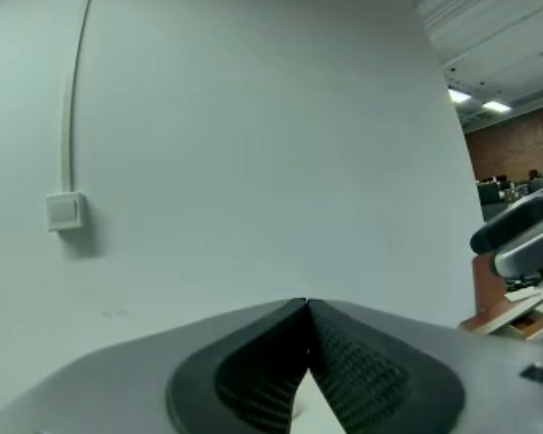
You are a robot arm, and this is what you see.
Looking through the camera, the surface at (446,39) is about 63.3 inches away.
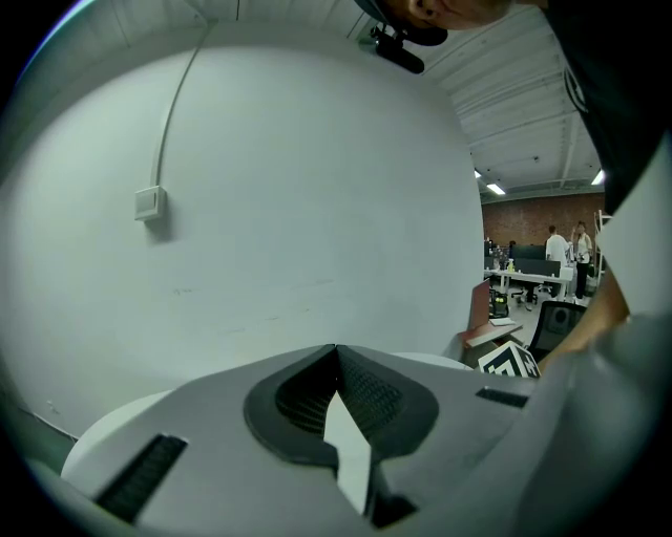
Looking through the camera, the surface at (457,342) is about 39.5 inches away.
